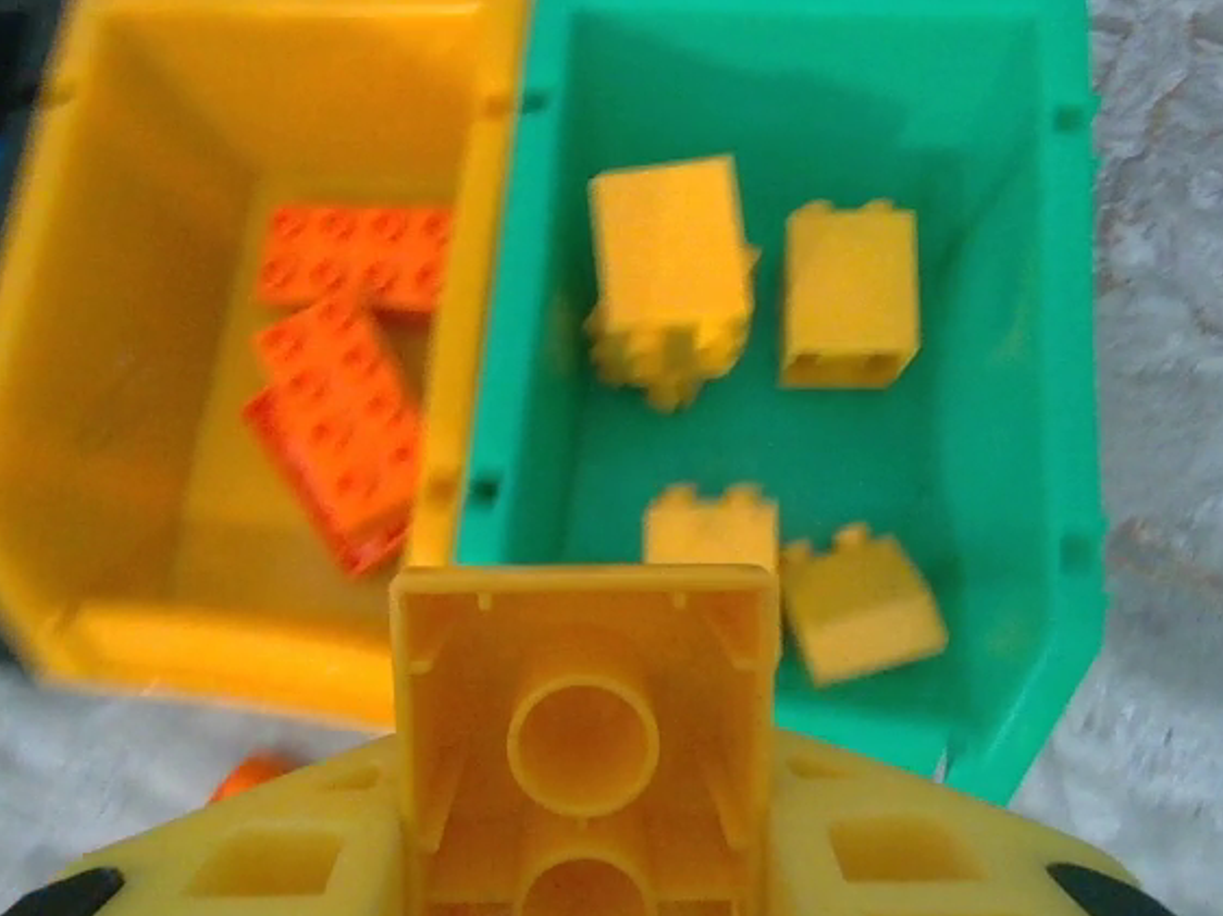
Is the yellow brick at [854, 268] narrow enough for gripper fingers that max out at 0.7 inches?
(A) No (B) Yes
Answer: (A)
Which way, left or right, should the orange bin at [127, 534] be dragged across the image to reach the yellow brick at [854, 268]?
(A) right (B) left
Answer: (A)
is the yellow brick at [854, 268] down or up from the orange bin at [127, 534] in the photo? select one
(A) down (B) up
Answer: (B)
